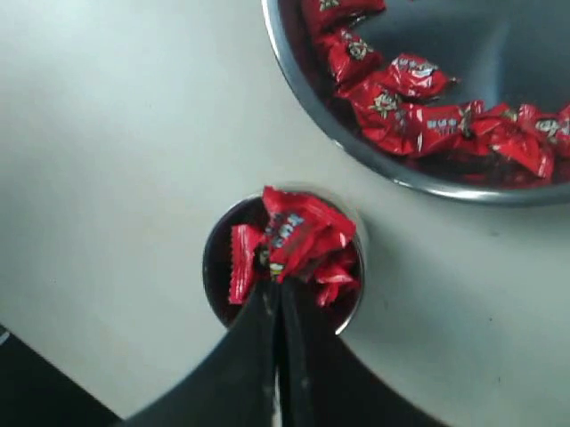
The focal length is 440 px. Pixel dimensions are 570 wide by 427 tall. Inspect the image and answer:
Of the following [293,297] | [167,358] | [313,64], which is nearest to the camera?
[293,297]

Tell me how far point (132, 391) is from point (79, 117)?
17.2 centimetres

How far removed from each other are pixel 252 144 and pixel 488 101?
13.0 cm

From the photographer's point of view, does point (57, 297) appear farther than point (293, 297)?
Yes

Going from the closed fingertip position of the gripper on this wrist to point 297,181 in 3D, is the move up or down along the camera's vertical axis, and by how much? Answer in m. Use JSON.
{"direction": "up", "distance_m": 0.041}

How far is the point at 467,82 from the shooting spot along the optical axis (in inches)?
9.24

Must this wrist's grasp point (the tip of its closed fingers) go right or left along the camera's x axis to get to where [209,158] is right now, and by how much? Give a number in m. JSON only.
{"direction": "left", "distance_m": 0.043}

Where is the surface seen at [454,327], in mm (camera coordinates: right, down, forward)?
(93, 71, 239)

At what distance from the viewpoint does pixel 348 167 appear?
0.247 metres

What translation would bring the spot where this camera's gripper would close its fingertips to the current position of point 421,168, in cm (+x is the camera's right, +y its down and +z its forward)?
(6.8, -4.6, 9.4)

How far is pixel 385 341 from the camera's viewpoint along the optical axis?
0.246m

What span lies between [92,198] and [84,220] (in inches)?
0.57

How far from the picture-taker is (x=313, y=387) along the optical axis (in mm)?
69

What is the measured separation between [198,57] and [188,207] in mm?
89

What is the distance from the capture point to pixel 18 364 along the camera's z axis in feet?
0.937

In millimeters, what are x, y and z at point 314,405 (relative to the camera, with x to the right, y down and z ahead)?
(4, 30, 64)

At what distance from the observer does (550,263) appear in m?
0.231

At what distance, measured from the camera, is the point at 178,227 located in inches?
10.42

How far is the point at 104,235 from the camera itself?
27.3 centimetres

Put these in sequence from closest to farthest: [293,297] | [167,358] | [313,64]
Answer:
[293,297] < [313,64] < [167,358]

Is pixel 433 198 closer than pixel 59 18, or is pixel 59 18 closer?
pixel 433 198

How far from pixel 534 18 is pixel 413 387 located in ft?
0.680

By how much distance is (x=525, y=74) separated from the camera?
232 millimetres

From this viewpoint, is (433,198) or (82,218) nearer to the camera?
(433,198)

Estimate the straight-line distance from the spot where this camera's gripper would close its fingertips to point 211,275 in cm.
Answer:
7.2

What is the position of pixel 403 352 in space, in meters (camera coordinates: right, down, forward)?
(0.066, 0.086, 0.244)

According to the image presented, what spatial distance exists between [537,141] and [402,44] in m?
0.085
